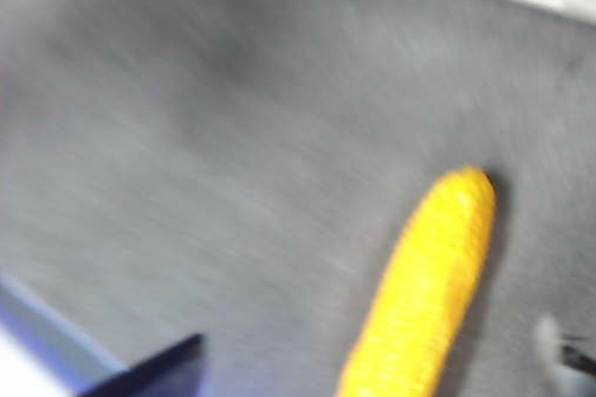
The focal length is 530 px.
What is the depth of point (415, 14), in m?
0.299
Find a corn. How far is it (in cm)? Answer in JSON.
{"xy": [376, 391], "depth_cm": 22.6}
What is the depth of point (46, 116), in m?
0.355
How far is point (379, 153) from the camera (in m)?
0.285
